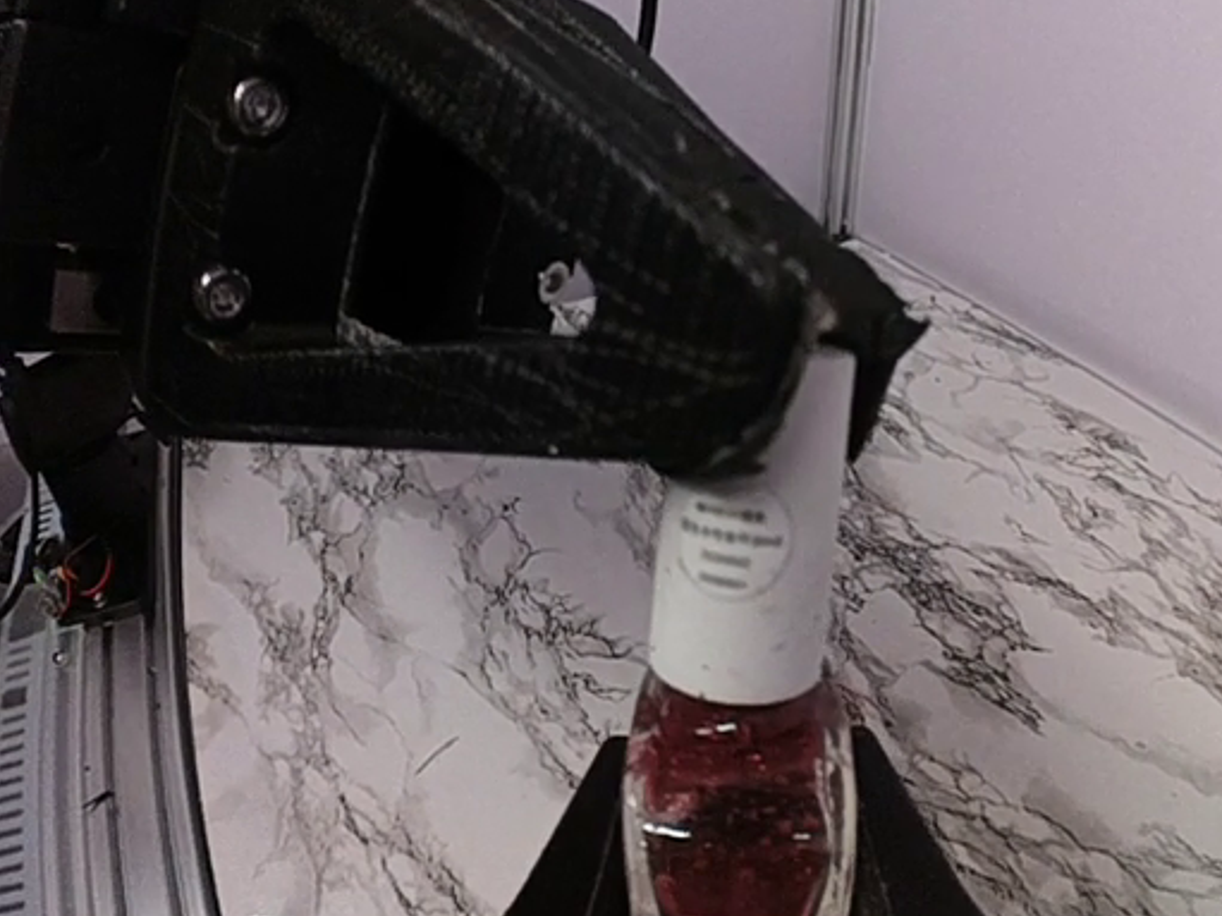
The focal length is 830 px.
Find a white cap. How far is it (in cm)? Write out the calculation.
Pixel: (742, 544)
Opposite edges: (662, 516), (836, 533)
Apparent size = √((836 - 662)² + (533 - 516)²) = 175 px
Physical size ≈ 1.5 cm
Distance from the camera = focal length × physical size / apparent size = 830 × 1.5 / 175 = 7.1 cm
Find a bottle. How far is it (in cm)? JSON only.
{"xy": [737, 771], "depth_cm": 6.5}
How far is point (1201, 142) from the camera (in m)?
0.57
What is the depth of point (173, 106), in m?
0.08
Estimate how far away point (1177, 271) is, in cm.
61.5
